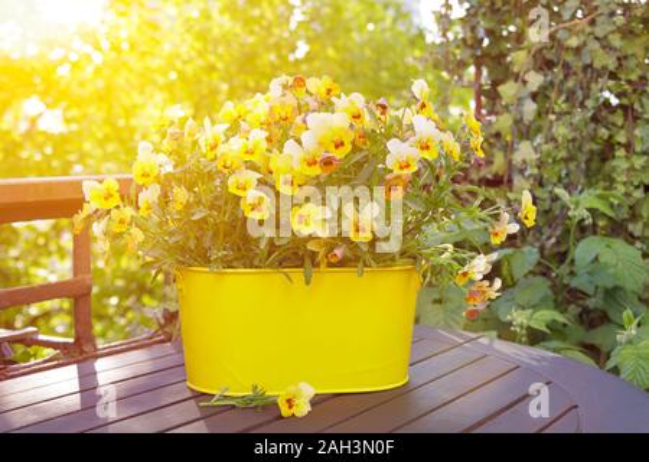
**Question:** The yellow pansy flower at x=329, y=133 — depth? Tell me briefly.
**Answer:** The depth is 1.51 m.

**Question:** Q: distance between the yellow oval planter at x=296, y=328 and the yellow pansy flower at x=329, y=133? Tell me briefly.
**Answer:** My estimate is 0.21 m.

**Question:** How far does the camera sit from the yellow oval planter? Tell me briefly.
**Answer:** Close to 1.57 m.

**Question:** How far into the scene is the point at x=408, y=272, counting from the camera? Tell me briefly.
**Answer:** Maybe 1.60 m.

